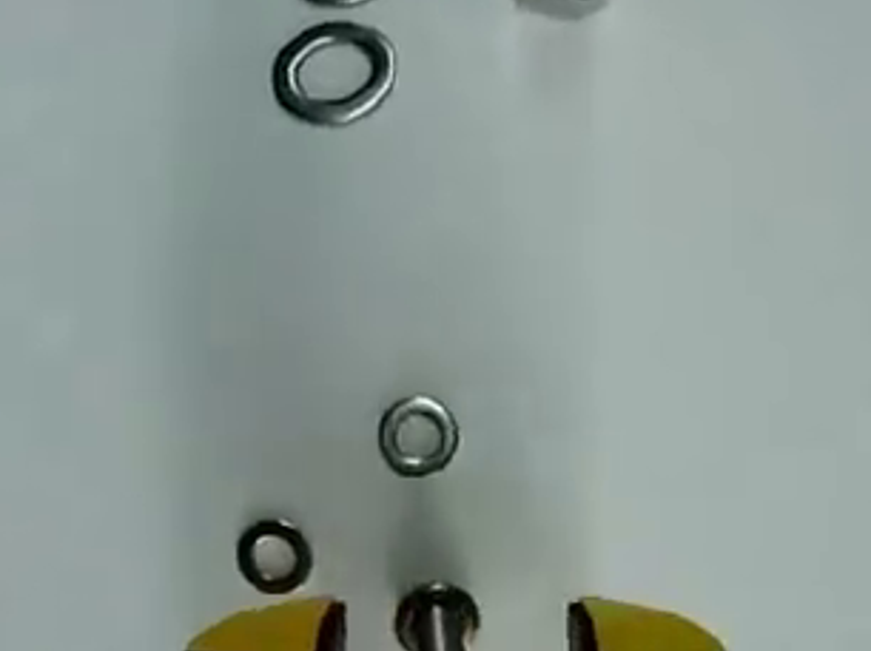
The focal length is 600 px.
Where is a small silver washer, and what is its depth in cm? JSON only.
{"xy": [414, 416], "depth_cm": 14.9}
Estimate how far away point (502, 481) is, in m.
0.148
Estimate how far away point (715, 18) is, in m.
0.173
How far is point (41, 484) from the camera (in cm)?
14.3
